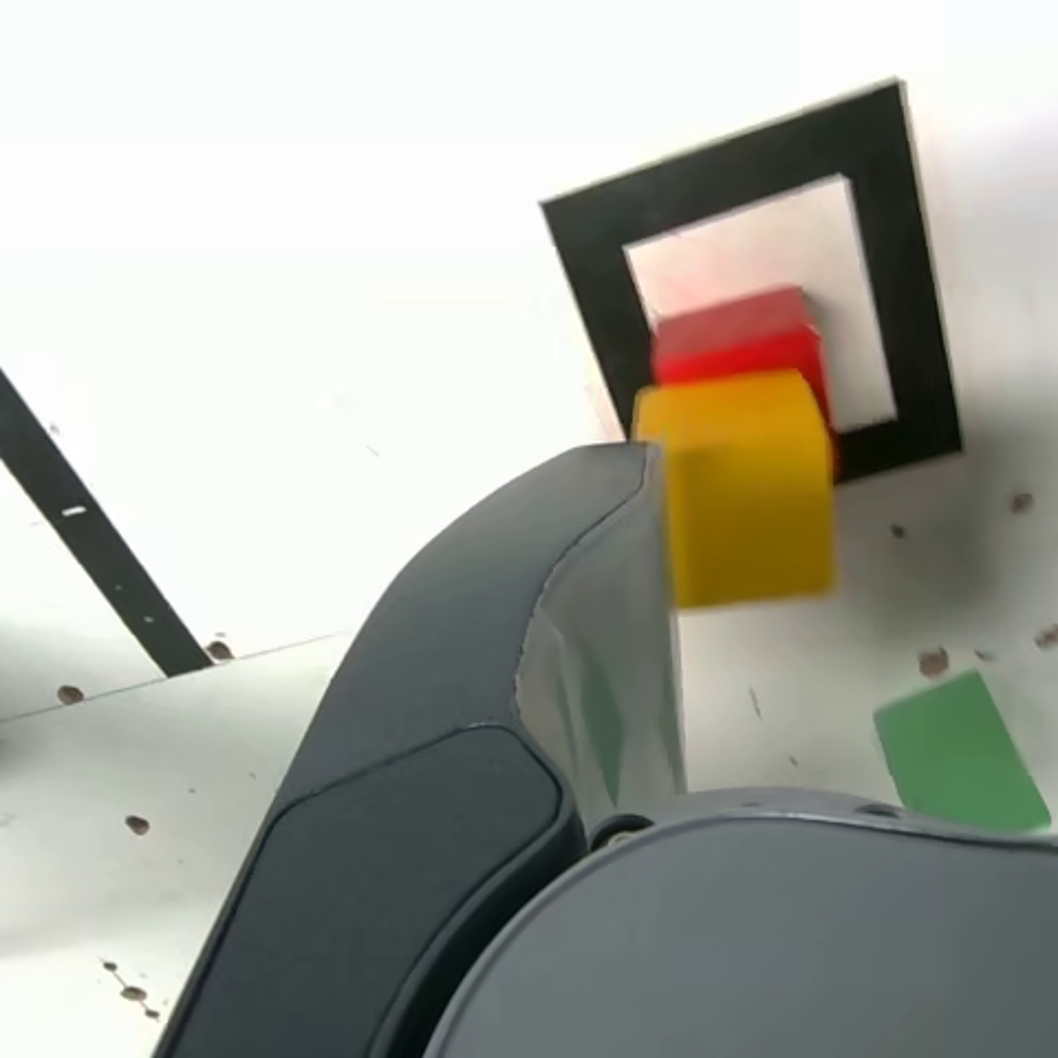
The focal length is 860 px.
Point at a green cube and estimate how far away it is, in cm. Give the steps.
Location: (962, 752)
Edges: (903, 797), (1011, 743)
Apparent size = sqrt((1011 - 903)**2 + (797 - 743)**2) = 121 px
Real size ~ 4.2 cm
Depth = focal length * real size / apparent size = 860 * 4.2 / 121 = 29.9 cm
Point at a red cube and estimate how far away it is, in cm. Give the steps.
Location: (735, 340)
Edges: (653, 352), (823, 352)
Apparent size = 823 - 653 = 170 px
Real size ~ 4.2 cm
Depth = focal length * real size / apparent size = 860 * 4.2 / 170 = 21.2 cm
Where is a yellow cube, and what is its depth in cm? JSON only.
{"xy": [739, 483], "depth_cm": 17.9}
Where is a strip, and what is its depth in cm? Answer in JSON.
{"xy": [67, 510], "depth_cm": 27.8}
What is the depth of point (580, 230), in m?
0.233
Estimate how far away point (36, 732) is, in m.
0.324
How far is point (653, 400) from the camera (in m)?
0.203
